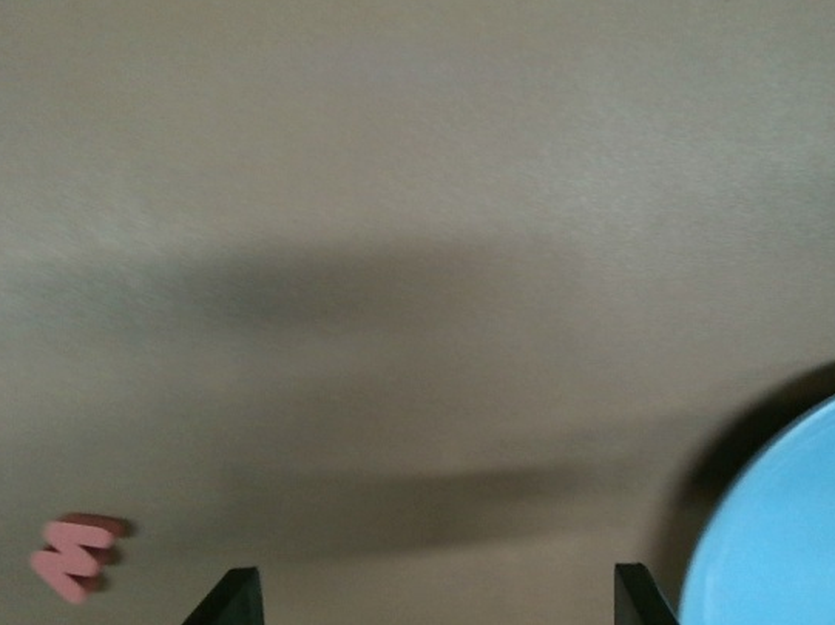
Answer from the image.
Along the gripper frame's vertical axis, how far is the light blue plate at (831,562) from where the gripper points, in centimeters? 2.8 centimeters down
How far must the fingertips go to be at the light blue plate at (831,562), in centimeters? Approximately 16.3 centimeters
